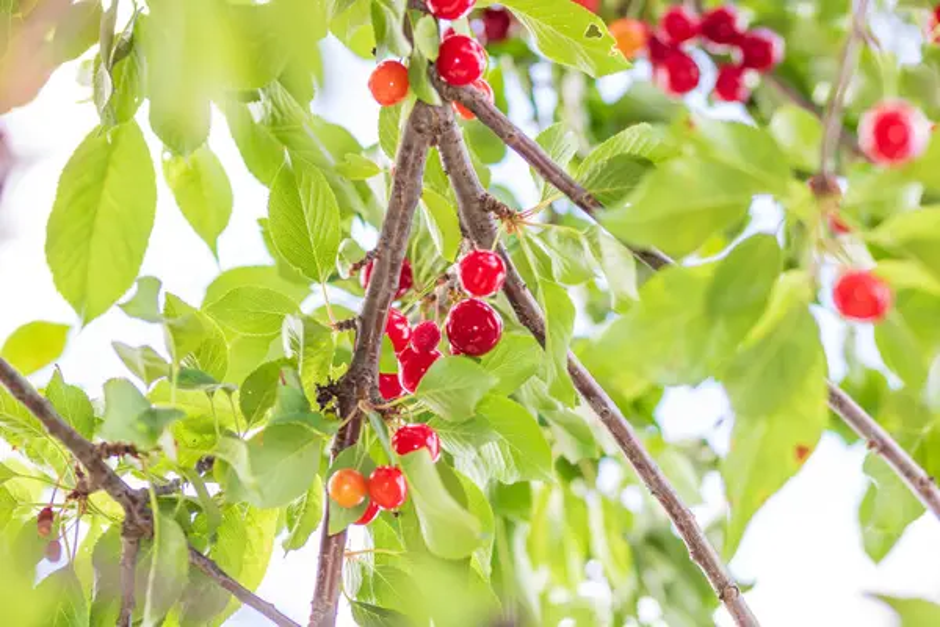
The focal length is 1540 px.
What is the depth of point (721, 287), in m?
0.381
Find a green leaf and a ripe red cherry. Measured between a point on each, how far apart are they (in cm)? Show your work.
Green leaf: at (773, 402), depth ~ 38.2 cm
Ripe red cherry: at (893, 132), depth ~ 45.2 cm
Difference across the image ~ 9.0 cm
Depth difference = 45.2 - 38.2 = 7.0 cm
Straight-line distance = sqrt(difference across the image**2 + depth difference**2) = sqrt(9.0**2 + 7.0**2) = 11.4 cm
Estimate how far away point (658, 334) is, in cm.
37.5
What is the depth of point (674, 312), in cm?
37.8
